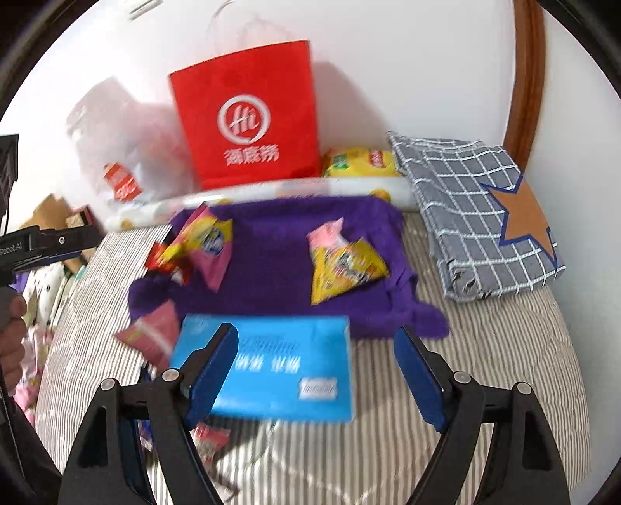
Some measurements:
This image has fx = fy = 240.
Input: From the camera, how far is the spot at pixel x=285, y=309?
Output: Roughly 265 millimetres.
Input: Depth of the spot at pixel x=222, y=229 from the viewer?
Output: Roughly 302 millimetres.
Input: Of the spot at pixel x=190, y=84 and the spot at pixel x=372, y=460, which has the smaller depth?
Output: The spot at pixel x=372, y=460.
Input: Depth order question: does the spot at pixel x=177, y=357 come after the spot at pixel x=162, y=235 going away from the camera? True or false?
Output: False.
